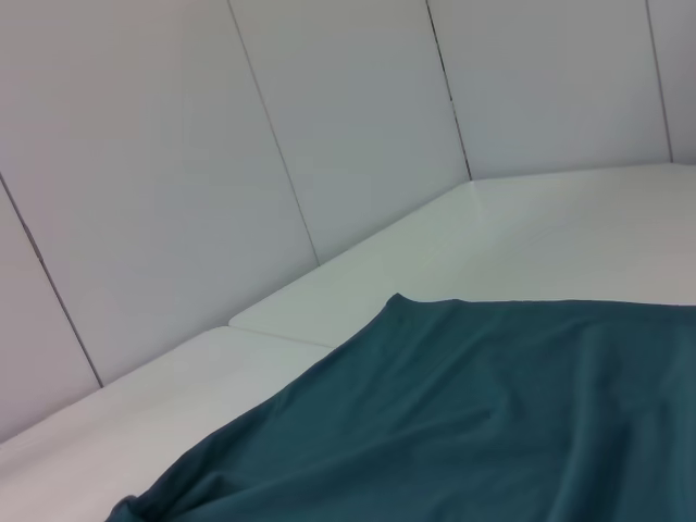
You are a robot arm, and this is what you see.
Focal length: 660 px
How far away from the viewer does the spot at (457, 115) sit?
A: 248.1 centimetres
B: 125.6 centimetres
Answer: B
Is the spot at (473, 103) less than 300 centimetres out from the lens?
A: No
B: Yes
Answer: B
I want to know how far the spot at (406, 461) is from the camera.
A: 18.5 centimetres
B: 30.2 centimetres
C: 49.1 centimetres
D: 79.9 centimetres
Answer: C
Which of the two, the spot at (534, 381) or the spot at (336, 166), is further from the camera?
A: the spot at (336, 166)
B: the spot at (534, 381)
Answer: A
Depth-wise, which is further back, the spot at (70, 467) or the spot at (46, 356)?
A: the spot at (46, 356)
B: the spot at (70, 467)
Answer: A
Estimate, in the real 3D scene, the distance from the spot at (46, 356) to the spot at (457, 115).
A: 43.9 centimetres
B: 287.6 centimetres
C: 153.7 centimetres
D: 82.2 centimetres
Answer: D
